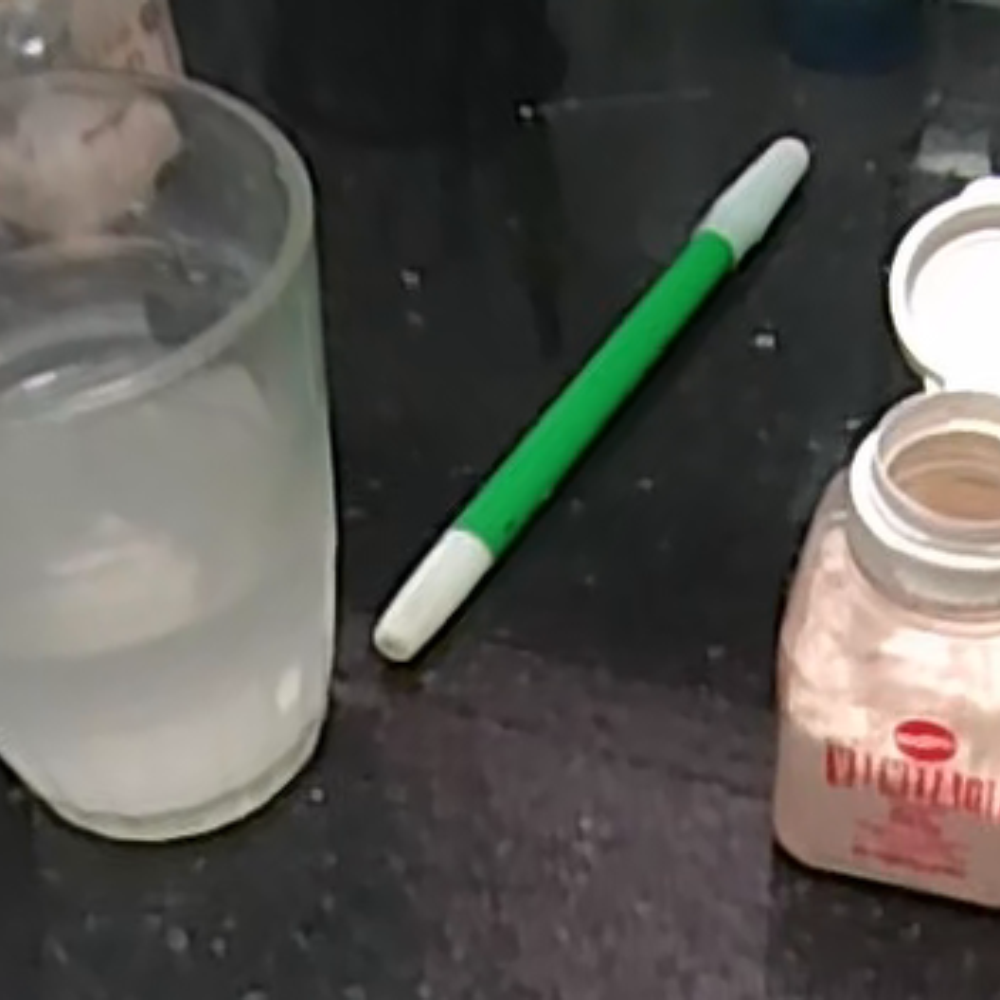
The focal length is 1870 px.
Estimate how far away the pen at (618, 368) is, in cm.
33.5
